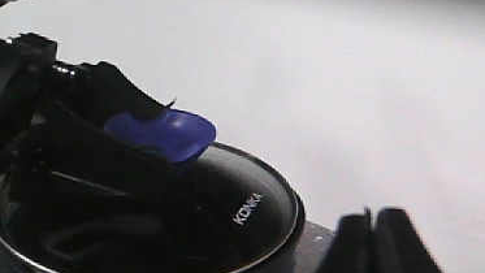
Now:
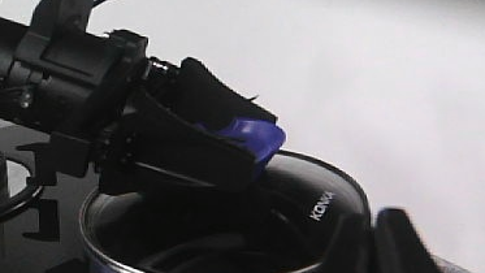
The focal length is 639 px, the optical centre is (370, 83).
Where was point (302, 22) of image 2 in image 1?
[241, 21]
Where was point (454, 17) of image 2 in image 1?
[393, 12]
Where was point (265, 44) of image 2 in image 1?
[205, 44]
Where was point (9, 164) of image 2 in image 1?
out of view
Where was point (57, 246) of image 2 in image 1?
out of view
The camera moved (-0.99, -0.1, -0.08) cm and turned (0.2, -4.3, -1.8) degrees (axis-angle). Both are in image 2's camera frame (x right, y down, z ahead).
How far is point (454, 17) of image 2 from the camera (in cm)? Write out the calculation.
Same point in image 1: (393, 12)
Lens distortion: small
With the camera's turn undone = (393, 12) rotated by (-0.2, 4.3, 1.8) degrees = (443, 15)
Shift in x = 443 - 454 = -11 px
Pixels from centre = 443 - 370 = 73 px
Depth = (focal length * move right - pixels from centre * move ahead) / shift = (639 * (-0.99) - 73 * (-0.08)) / (-11) = (-632.61 - (-5.84)) / (-11) = -626.77 / (-11) = 57.0 cm
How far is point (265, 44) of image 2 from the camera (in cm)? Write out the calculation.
Same point in image 1: (205, 44)
Lens distortion: small
With the camera's turn undone = (205, 44) rotated by (-0.2, 4.3, 1.8) degrees = (257, 43)
Shift in x = 257 - 265 = -8 px, too small to triangulate
Depth: about 72.9 cm
